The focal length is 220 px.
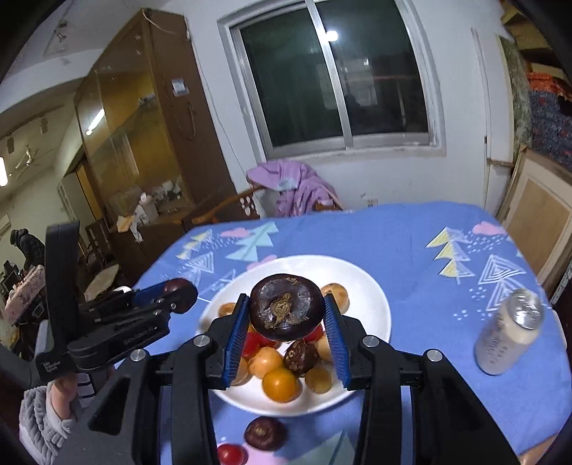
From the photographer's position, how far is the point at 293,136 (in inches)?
52.58

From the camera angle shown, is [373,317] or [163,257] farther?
[163,257]

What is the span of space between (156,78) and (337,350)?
1338 mm

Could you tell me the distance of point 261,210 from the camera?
4.861 ft

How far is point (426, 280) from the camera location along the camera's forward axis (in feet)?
0.945

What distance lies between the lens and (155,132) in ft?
3.156

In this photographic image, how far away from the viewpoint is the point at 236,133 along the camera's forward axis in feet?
4.157

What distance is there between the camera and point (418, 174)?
3.473ft

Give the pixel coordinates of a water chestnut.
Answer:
[287, 311]

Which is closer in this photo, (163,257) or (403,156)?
(163,257)

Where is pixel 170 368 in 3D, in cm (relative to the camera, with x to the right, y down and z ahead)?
(-4.2, 4.5, 6.2)

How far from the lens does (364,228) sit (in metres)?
0.439

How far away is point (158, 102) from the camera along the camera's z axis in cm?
81.7

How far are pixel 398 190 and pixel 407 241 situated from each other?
3.094 ft

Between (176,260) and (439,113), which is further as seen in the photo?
(439,113)

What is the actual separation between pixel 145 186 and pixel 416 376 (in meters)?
1.674

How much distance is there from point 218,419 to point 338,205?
0.855 m

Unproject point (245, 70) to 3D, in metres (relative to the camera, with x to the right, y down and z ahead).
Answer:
(-0.277, -1.133, 1.092)

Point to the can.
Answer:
(509, 333)
